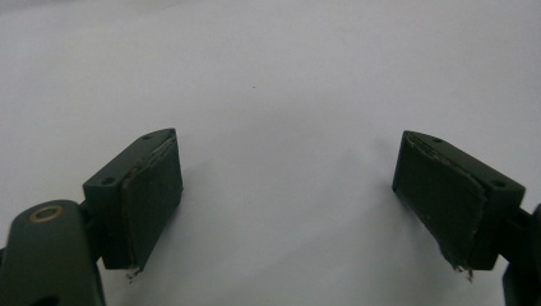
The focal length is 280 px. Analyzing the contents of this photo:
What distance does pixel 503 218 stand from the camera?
0.063m

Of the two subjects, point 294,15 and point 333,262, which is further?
point 294,15

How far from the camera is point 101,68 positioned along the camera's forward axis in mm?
142

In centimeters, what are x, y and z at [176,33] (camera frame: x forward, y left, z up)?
(15.9, 5.4, 6.9)

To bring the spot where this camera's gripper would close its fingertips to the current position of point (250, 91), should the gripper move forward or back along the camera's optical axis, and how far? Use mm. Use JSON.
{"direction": "forward", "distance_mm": 26}

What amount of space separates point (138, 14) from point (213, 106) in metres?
0.094

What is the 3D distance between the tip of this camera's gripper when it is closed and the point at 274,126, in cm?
1.6

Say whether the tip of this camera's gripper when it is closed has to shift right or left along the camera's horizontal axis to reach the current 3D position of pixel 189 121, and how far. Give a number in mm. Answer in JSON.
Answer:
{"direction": "left", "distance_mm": 41}

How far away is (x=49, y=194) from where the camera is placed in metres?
0.103

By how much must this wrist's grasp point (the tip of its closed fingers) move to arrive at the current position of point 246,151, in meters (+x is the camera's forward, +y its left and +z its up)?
(0.007, 0.015, -0.004)

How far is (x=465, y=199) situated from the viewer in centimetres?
6.7

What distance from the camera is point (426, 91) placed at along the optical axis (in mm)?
136

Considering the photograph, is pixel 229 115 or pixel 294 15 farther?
pixel 294 15

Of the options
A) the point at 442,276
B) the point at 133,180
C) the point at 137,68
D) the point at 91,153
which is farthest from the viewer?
the point at 137,68

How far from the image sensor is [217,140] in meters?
0.117

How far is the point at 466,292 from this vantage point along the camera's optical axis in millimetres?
87

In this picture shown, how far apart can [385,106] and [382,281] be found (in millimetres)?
78

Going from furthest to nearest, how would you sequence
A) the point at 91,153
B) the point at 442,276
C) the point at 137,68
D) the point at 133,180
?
1. the point at 137,68
2. the point at 91,153
3. the point at 442,276
4. the point at 133,180

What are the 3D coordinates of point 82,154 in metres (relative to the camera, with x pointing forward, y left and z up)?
(0.112, 0.077, -0.001)

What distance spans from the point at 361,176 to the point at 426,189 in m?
0.030

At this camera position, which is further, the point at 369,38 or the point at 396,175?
the point at 369,38

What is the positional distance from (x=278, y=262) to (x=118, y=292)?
0.051 m

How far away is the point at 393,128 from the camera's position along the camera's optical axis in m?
0.123

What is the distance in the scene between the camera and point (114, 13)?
0.170 m

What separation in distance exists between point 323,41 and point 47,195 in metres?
0.149

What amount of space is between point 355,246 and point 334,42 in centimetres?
11.4

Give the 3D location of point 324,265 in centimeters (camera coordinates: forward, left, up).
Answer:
(9.1, -1.8, -3.7)
